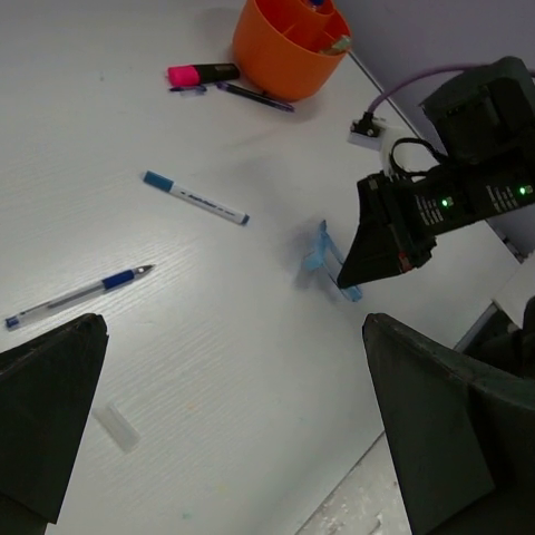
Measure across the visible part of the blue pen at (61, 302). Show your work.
True size ≈ 13.4 cm
Endpoints: (5, 325), (152, 266)
Size in pixels = √((152 - 5)² + (325 - 266)²) = 158 px
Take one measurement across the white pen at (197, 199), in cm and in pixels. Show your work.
True size ≈ 11.9 cm
Endpoints: (145, 176), (246, 221)
Size in pixels = √((246 - 145)² + (221 - 176)²) = 111 px
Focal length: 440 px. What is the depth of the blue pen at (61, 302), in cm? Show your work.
Depth = focal length · true size / size in pixels = 440 · 13.4 / 158 = 37.3 cm
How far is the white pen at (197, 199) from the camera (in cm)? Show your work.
Depth = focal length · true size / size in pixels = 440 · 11.9 / 111 = 47.2 cm
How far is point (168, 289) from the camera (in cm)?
42.4
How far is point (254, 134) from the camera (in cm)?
56.8
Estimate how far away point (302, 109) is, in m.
0.632
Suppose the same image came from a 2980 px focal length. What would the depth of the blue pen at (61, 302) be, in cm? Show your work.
Depth = focal length · true size / size in pixels = 2980 · 13.4 / 158 = 252.7 cm
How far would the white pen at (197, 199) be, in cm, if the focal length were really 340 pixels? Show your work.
Depth = focal length · true size / size in pixels = 340 · 11.9 / 111 = 36.5 cm
